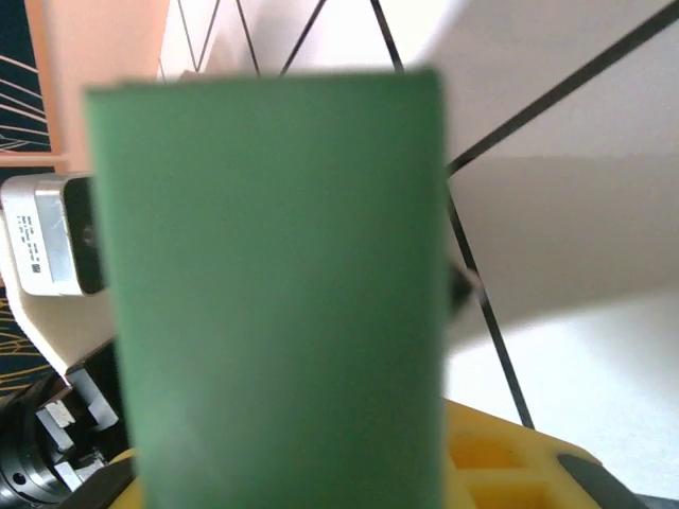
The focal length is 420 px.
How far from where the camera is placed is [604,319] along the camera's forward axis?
0.10 m

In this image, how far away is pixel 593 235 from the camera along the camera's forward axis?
0.329ft

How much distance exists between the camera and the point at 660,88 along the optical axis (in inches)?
3.37

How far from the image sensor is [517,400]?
12.5cm

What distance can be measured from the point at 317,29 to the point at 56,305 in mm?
157

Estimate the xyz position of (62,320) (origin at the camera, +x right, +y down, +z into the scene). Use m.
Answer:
(-0.102, 0.023, 0.153)

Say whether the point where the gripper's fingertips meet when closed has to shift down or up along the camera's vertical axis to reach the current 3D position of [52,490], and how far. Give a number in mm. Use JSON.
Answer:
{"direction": "down", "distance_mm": 58}

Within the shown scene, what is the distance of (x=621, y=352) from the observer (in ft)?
0.32

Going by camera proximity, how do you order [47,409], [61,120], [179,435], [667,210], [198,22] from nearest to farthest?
[179,435] < [667,210] < [47,409] < [198,22] < [61,120]

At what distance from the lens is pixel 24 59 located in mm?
448

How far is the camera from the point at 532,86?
0.355ft

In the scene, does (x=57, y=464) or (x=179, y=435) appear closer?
(x=179, y=435)

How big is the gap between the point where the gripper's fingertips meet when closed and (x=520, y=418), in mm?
62

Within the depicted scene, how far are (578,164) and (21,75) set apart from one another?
0.58 m

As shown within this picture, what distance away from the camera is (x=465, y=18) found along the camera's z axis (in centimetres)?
12.2

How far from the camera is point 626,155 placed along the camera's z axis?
0.302ft

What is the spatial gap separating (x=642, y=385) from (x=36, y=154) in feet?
2.45

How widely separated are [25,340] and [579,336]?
3.057ft

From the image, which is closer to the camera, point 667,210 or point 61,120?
point 667,210

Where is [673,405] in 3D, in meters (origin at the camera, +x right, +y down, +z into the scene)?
(0.073, 0.032, 0.091)

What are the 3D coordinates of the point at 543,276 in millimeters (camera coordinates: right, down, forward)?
(55, 5, 113)

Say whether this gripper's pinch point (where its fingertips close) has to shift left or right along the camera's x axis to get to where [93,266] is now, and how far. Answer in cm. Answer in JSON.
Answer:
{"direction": "left", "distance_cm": 8.8}

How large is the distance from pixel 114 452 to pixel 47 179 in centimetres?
9.3

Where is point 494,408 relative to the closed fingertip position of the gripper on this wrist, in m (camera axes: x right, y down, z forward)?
(0.047, 0.013, 0.039)

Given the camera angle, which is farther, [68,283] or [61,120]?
[61,120]

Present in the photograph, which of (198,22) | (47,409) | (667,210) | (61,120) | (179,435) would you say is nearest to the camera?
(179,435)
